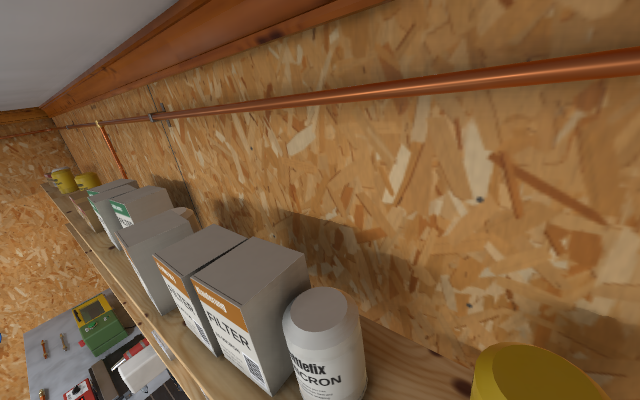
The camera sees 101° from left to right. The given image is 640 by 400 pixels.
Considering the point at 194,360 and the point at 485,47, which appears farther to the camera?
the point at 194,360

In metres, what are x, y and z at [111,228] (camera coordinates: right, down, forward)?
(-0.606, 0.083, 0.771)

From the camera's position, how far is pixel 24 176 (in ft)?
6.63

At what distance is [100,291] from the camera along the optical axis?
8.191 ft

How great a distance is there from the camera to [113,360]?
1.70 meters

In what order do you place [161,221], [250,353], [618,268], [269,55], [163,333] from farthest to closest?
1. [161,221]
2. [163,333]
3. [269,55]
4. [250,353]
5. [618,268]

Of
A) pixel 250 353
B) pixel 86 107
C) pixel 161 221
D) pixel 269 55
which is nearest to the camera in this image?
pixel 250 353

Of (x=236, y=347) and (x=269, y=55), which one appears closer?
(x=236, y=347)

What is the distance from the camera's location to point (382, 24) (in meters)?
0.29

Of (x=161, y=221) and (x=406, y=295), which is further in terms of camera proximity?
(x=161, y=221)

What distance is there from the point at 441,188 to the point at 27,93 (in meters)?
1.77

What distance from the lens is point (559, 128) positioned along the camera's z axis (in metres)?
0.23

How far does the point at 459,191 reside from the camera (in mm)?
305

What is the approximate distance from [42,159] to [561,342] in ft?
10.05

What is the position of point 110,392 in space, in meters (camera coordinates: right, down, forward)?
(-1.173, 1.078, 1.485)

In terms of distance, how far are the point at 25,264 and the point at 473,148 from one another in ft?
10.28

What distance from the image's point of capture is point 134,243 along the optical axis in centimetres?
46.9

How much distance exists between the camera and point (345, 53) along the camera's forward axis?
12.83 inches

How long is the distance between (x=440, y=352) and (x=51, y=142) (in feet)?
9.67

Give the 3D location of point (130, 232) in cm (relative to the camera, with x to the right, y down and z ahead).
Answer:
(-36.8, 6.3, 51.5)

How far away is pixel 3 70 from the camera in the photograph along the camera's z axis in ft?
2.27

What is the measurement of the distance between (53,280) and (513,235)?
3.20 meters

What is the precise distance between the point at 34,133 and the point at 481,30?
2.92 m
